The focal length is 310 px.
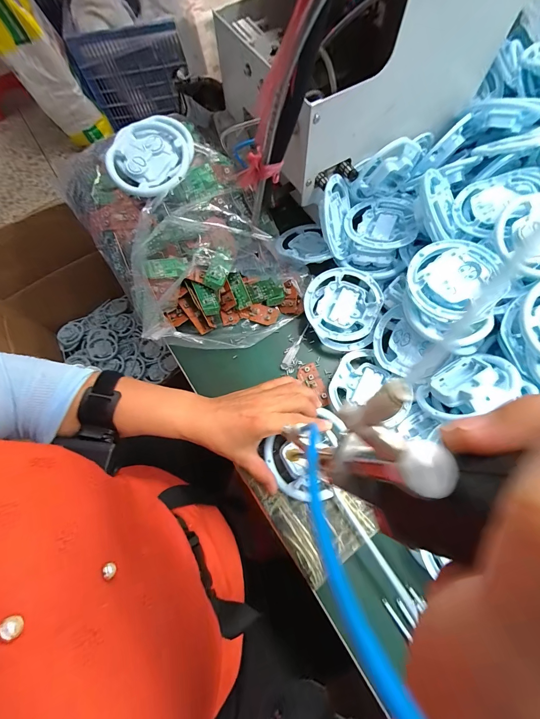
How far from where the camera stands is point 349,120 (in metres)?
0.359

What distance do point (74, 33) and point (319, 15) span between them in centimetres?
164.1

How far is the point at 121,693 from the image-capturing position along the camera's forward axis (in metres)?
0.158

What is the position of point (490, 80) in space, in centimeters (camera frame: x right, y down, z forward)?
(34.5, -43.6, 48.0)

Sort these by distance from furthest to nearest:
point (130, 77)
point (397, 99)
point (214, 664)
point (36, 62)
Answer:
point (130, 77)
point (36, 62)
point (397, 99)
point (214, 664)

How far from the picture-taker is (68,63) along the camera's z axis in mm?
1174

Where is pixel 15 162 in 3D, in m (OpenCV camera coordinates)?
(-1.282, -0.994, 1.548)

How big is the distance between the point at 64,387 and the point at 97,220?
0.810ft

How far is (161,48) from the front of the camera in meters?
1.287

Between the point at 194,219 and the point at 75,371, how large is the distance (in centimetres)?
22.6

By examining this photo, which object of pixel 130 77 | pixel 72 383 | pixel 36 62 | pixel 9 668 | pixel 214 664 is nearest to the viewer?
pixel 9 668

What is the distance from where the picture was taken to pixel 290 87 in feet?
0.702

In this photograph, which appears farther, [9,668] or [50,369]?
[50,369]

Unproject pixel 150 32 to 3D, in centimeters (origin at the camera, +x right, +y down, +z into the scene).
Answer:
(-47.5, -129.6, 121.5)

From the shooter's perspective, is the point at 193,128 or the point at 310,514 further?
the point at 193,128

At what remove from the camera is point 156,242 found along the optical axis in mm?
408

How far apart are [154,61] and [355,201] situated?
1.513 meters

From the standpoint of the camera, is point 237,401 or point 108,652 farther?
point 237,401

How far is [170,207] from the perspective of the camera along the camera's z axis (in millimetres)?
369

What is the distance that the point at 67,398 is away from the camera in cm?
31.3

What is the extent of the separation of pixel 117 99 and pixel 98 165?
4.870 feet

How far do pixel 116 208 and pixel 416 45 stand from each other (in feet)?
1.279

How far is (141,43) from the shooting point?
4.067 feet
